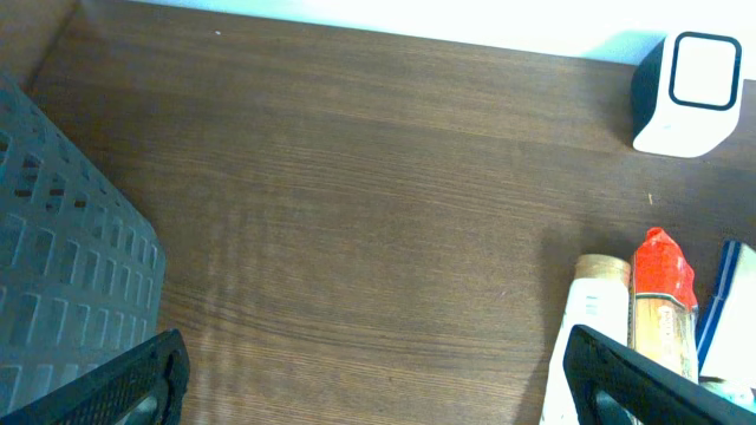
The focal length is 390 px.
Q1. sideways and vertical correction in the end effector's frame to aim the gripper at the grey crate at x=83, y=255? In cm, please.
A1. 20.6cm left / 7.1cm down.

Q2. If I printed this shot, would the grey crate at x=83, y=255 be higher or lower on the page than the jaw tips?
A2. Higher.

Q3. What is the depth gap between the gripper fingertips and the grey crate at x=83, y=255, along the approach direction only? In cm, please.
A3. 15.3cm.

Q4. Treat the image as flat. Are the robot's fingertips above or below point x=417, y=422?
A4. Above.

